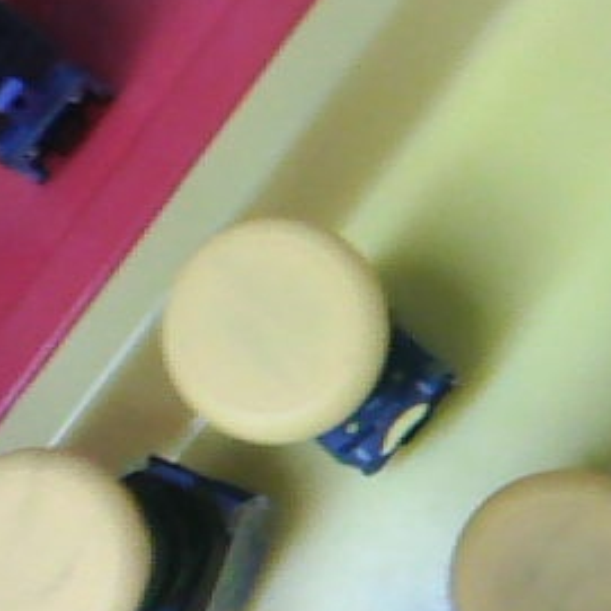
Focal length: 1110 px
camera depth of the yellow button at (278, 325)	180 millimetres
width across the yellow button at (278, 325)	37 millimetres
